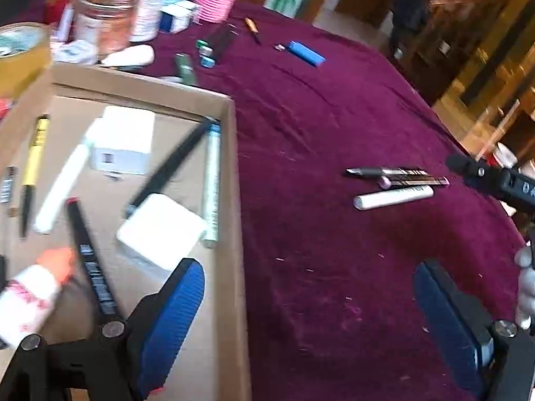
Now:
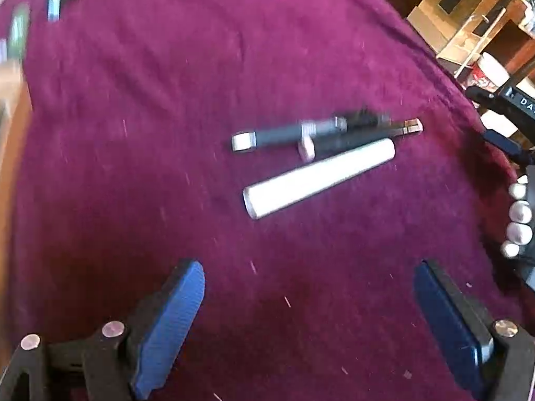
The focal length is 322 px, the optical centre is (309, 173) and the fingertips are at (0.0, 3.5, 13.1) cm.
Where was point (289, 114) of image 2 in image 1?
[374, 163]
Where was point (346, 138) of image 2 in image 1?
[405, 180]
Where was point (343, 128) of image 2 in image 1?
[405, 175]
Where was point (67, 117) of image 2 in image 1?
[245, 139]
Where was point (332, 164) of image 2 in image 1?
[400, 192]
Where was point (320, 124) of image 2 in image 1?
[392, 171]
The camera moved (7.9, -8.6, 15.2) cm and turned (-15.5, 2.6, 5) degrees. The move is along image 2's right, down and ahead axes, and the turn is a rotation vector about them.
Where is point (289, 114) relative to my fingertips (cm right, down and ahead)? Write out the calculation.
Match in image 1: (374, 163)
Lens distortion: small
Corrected for the turn = (374, 163) rotated by (15.5, -2.6, -5) degrees = (357, 68)
Shift in x = 357 − 289 = 68 px
Pixels from centre = 357 − 309 = 48 px
Depth = (focal length × move right − pixels from centre × move ahead) ÷ shift = (322 × 7.9 − 48 × 15.2) ÷ 68 = (2543.8 − 729.6) ÷ 68 = 1814.2 ÷ 68 = 26.7 cm
Right of the camera = (x − centre x) × depth ÷ focal length = (289 − 309) × 26.7 ÷ 322 = -1.7 cm
Down from the camera = (y − centre y) × depth ÷ focal length = (114 − 173) × 26.7 ÷ 322 = -4.9 cm
From the fingertips = (right, down, depth) − fingertips = (-1.7, -4.9, 26.7) − (0.0, 3.5, 13.1) = (-1.7, -8.4, 13.6) cm
Is that point where the fingertips would close? no
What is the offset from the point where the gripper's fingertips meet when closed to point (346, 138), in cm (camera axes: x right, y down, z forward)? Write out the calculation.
Match in image 1: (405, 180)
Lens distortion: small
Corrected for the turn = (405, 180) rotated by (15.5, -2.6, -5) degrees = (389, 84)
Shift in y = 84 − 138 = -54 px
Pixels from centre = 84 − 173 = -89 px
Depth = (focal length × move down − pixels from centre × move ahead) ÷ shift = (322 × (-8.6) − (-89) × 15.2) ÷ (-54) = (-2769.2 − (-1352.8)) ÷ (-54) = -1416.4 ÷ (-54) = 26.2 cm
Right of the camera = (x − centre x) × depth ÷ focal length = (346 − 309) × 26.2 ÷ 322 = 3.0 cm
Down from the camera = (y − centre y) × depth ÷ focal length = (138 − 173) × 26.2 ÷ 322 = -2.8 cm
From the fingertips = (right, down, depth) − fingertips = (3.0, -2.8, 26.2) − (0.0, 3.5, 13.1) = (3.0, -6.3, 13.1) cm
Is that point where the fingertips would close? no
